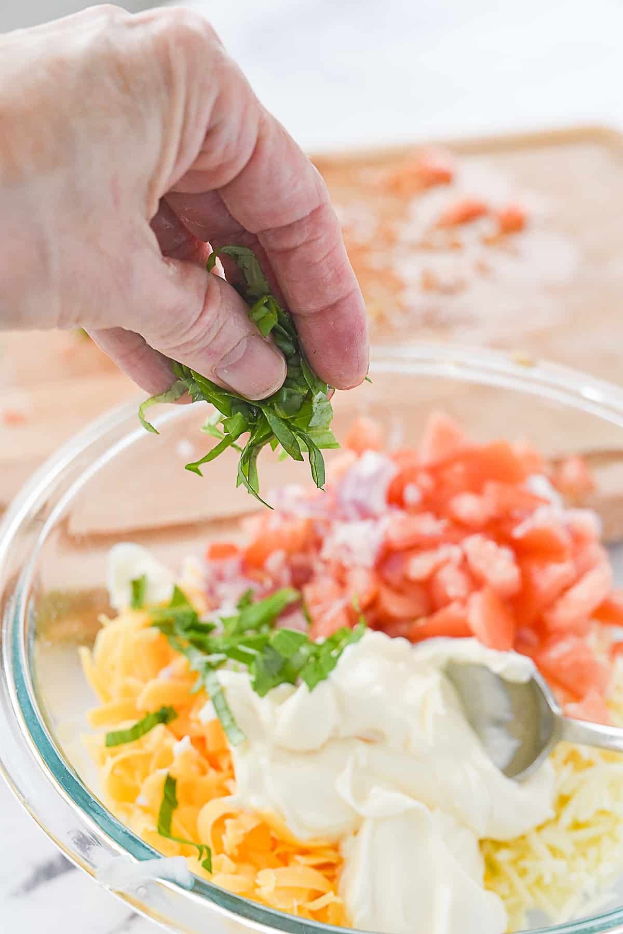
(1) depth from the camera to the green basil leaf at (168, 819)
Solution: roughly 29.9 centimetres
